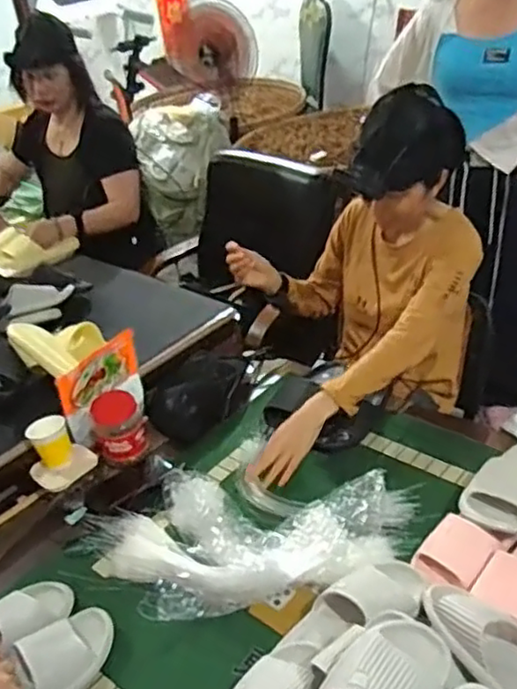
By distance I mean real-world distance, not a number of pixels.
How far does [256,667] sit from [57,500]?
0.488 m

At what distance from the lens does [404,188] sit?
1211 millimetres

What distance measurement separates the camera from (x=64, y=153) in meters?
1.923

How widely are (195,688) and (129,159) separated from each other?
4.965ft

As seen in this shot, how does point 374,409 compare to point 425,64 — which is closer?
point 374,409

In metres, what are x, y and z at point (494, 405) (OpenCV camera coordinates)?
(0.692, 0.183, 1.913)

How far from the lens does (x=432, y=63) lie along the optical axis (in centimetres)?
162.1

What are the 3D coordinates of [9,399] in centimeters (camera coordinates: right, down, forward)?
(-46.9, 10.8, 124.2)

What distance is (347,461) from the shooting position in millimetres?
1172

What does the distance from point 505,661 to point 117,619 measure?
530 millimetres

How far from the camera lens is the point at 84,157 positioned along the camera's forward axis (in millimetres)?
1949

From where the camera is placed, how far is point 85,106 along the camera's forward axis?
1873 mm

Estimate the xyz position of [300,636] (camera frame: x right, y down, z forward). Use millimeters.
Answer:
(57, 396, 850)

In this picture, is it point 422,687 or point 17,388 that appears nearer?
point 422,687

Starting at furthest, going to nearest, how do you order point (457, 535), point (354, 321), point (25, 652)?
point (354, 321) → point (457, 535) → point (25, 652)

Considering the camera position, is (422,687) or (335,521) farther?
(335,521)

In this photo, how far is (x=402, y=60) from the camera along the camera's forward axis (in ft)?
5.521

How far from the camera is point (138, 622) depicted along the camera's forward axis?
913 mm

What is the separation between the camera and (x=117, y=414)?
1.238m

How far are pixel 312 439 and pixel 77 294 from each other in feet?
2.310

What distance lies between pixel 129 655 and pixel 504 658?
1.666 ft

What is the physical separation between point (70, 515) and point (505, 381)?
1314mm

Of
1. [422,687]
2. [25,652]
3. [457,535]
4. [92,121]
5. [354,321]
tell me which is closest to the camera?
[422,687]
